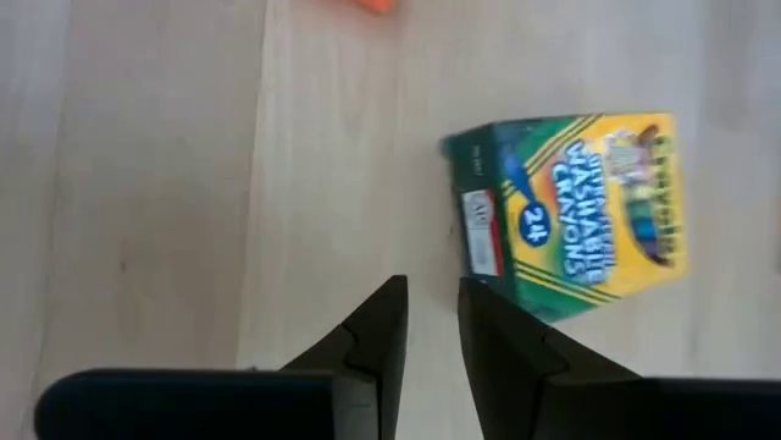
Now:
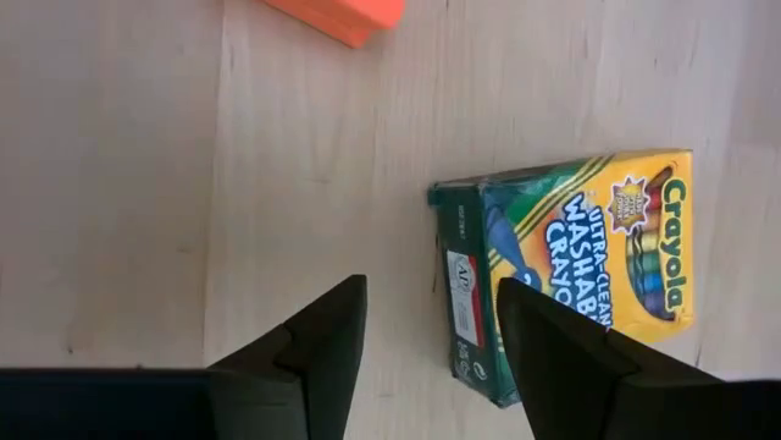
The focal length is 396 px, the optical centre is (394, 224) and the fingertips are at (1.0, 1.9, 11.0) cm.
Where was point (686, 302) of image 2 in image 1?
[681, 250]
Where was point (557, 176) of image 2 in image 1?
[558, 122]
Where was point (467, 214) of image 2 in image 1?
[482, 151]
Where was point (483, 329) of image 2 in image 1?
[502, 256]
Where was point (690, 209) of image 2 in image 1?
[677, 164]
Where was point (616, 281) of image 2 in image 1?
[616, 225]
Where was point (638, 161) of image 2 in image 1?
[627, 117]
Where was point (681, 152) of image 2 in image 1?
[664, 113]
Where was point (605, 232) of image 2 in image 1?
[604, 178]
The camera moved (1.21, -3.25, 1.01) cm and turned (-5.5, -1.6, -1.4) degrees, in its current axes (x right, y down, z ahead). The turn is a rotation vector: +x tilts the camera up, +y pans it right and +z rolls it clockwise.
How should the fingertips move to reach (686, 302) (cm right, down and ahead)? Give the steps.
Same point in image 1: (681, 250)
Lens distortion: small
Without the rotation = (681, 250) rotated by (5.5, 1.6, 1.4) degrees = (697, 219)
Parallax in y = 219 - 302 = -83 px
Pixels from centre = 219 - 224 = -5 px
Depth = (focal length · move down - pixels from centre · move ahead) / parallax = (396 · (-3.25) - (-5) · 1.01) / (-83) = (-1287 - (-5.05)) / (-83) = -1281.95 / (-83) = 15.4 cm
Right of the camera ≈ 11.5 cm
Down from the camera ≈ 3.1 cm
From the fingertips = (right, down, depth) - fingertips = (11.5, 3.1, 15.4) - (1.0, 1.9, 11.0) = (10.5, 1.2, 4.4) cm
Is that point where the fingertips would close? no
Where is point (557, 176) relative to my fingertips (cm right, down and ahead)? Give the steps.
Same point in image 1: (558, 122)
Lens distortion: small
Without the rotation = (558, 122) rotated by (5.5, 1.6, 1.4) degrees = (579, 83)
Parallax in y = 83 - 176 = -93 px
Pixels from centre = 83 - 224 = -141 px
Depth = (focal length · move down - pixels from centre · move ahead) / parallax = (396 · (-3.25) - (-141) · 1.01) / (-93) = (-1287 - (-142.41)) / (-93) = -1144.59 / (-93) = 12.3 cm
Right of the camera = (x - centre x) · depth / focal length = (557 - 394) · 12.3 / 396 = 5.1 cm
Down from the camera = (y - centre y) · depth / focal length = (176 - 224) · 12.3 / 396 = -1.5 cm
From the fingertips = (right, down, depth) - fingertips = (5.1, -1.5, 12.3) - (1.0, 1.9, 11.0) = (4.1, -3.4, 1.3) cm
Is that point where the fingertips would close? no
